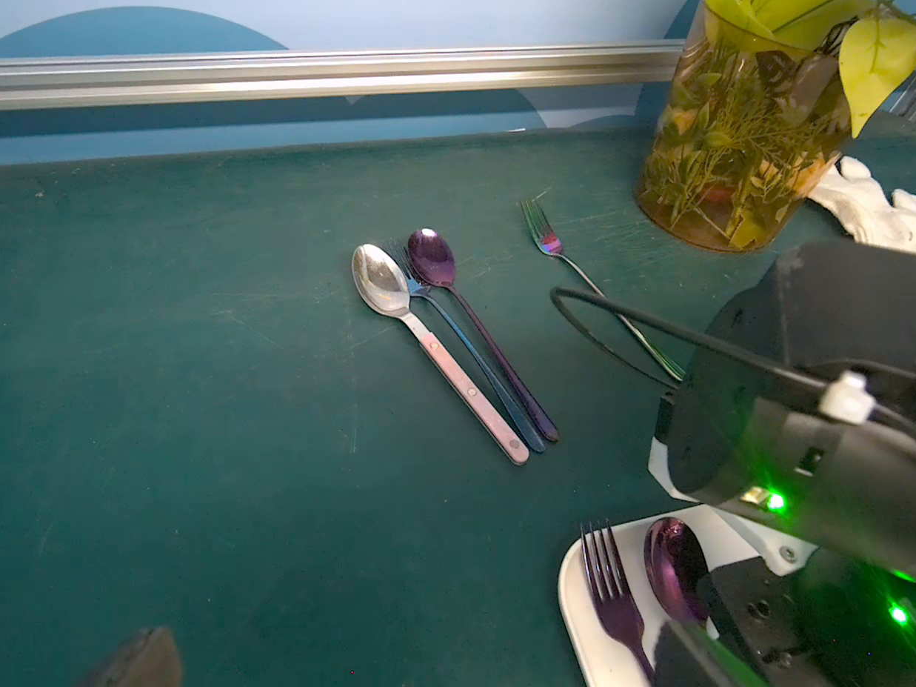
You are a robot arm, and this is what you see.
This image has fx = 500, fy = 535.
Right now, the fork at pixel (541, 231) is 408 mm from the gripper tips.
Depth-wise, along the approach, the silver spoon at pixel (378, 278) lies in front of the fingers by 308 mm.
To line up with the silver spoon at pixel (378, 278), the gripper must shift left.
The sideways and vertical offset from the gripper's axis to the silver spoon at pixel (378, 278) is 30 mm to the left and 46 mm down.
